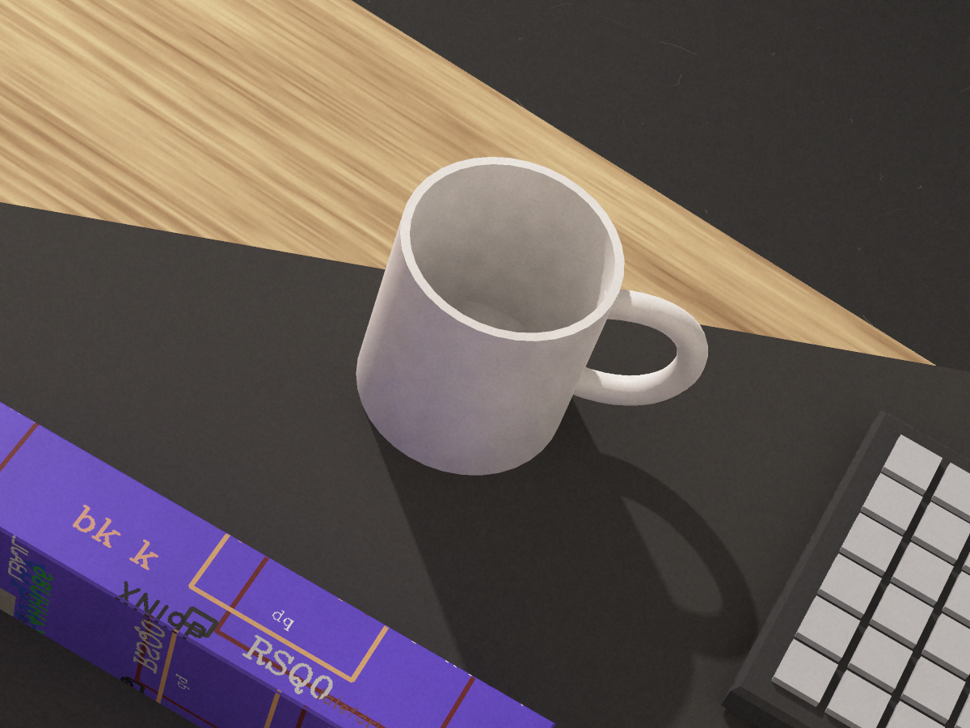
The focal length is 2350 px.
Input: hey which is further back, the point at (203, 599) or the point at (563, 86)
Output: point at (563, 86)
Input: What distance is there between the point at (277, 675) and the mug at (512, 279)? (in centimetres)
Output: 18.6
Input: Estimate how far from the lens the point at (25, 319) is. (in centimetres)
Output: 76.4
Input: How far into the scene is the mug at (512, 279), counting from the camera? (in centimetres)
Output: 79.0
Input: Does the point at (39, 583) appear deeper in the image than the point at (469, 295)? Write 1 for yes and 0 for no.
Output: 0
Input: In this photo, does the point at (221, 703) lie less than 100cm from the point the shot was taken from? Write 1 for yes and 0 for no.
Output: 1
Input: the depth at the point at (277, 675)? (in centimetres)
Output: 66.1
